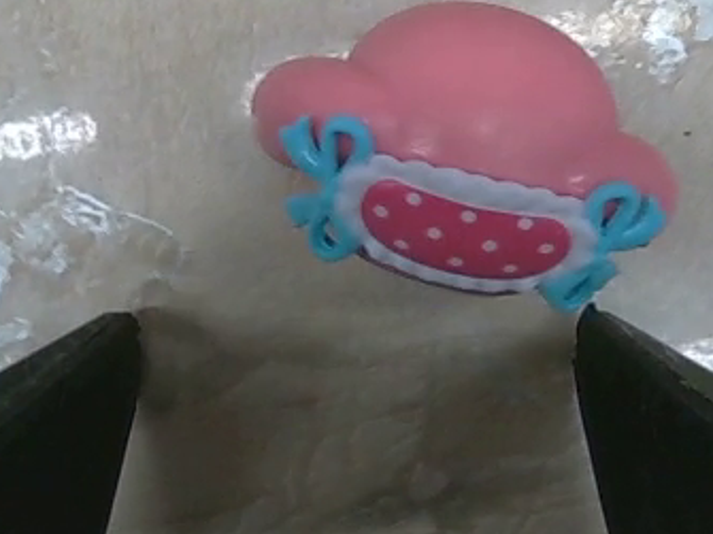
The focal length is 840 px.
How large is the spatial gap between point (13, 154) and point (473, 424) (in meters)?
0.097

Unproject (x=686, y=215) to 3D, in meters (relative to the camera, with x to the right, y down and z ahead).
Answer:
(0.061, -0.009, 0.153)

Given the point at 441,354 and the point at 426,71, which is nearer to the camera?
the point at 426,71

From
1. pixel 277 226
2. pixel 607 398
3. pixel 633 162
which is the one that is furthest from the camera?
pixel 277 226

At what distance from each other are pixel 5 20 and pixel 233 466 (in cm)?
9.1

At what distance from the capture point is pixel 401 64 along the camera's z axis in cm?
10.5

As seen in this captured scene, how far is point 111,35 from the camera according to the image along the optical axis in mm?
148

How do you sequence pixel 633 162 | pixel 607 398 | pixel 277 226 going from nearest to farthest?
1. pixel 633 162
2. pixel 607 398
3. pixel 277 226

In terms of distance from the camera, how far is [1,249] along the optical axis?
0.152 m

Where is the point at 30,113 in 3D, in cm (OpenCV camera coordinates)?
(-5.9, -2.8, 14.9)

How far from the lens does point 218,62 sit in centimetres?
14.9

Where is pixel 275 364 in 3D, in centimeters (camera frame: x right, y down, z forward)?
(-1.5, 1.8, 15.4)

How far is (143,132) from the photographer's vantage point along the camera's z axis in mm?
150

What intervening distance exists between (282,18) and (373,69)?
1.94 inches

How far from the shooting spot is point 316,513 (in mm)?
157

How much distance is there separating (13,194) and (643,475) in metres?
0.115

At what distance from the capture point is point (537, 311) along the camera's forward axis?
15.4 cm

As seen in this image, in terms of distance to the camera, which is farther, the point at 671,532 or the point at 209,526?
the point at 209,526

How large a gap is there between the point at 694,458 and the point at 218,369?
8.6cm

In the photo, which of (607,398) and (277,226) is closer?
(607,398)

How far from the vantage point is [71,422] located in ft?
0.387

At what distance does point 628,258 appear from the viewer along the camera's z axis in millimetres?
154
